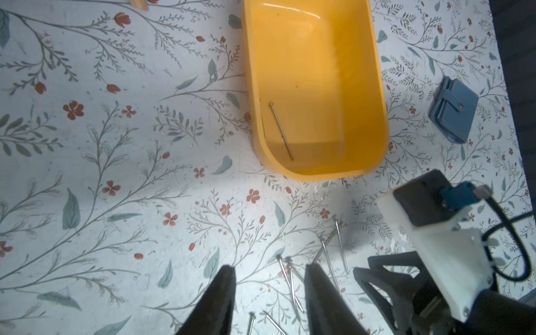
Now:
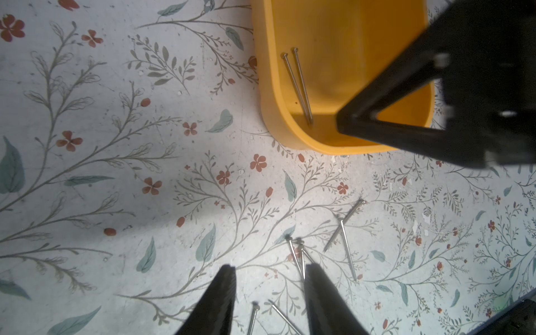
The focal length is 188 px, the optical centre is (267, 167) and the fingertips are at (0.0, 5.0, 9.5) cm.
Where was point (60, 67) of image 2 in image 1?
[106, 134]
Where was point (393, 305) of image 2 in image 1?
[375, 316]
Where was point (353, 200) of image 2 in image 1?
[334, 223]
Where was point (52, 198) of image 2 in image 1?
[98, 231]
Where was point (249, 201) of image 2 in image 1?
[246, 228]
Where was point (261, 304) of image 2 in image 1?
[257, 314]
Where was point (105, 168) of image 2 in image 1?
[136, 207]
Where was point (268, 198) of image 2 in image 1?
[261, 225]
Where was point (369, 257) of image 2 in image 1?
[351, 272]
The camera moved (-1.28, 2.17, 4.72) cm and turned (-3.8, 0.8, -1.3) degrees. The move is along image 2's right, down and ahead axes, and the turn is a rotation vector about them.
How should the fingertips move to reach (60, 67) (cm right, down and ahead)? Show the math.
Same point in image 1: (106, 134)
Lens distortion: small
Without the rotation = (106, 134) rotated by (3.8, -0.8, 1.3) degrees = (100, 117)
Shift in y = 117 - 67 = 50 px
Pixels from centre = 117 - 167 = -50 px
Depth = (focal length × move down - pixels from centre × move ahead) / shift = (188 × 2.17 - (-50) × 4.72) / 50 = (407.96 - (-236)) / 50 = 643.96 / 50 = 12.9 cm
Right of the camera ≈ -14.3 cm
Down from the camera ≈ -6.5 cm
Offset = (right, down, depth) - fingertips = (-14.3, -6.5, 12.9) - (0.0, 5.0, 9.5) = (-14.3, -11.5, 3.4) cm
Between the fingers? no
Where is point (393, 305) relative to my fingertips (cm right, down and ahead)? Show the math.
Same point in image 1: (375, 316)
Lens distortion: small
Without the rotation = (375, 316) rotated by (3.8, -0.8, 1.3) degrees = (363, 298)
Shift in x = 363 - 393 = -30 px
Pixels from centre = 363 - 267 = 96 px
Depth = (focal length × move right - pixels from centre × move ahead) / shift = (188 × (-1.28) - 96 × 4.72) / (-30) = (-240.64 - 453.12) / (-30) = -693.76 / (-30) = 23.1 cm
Right of the camera ≈ 15.5 cm
Down from the camera ≈ 16.0 cm
Offset = (right, down, depth) - fingertips = (15.5, 16.0, 23.1) - (0.0, 5.0, 9.5) = (15.5, 11.0, 13.6) cm
Between the fingers? no
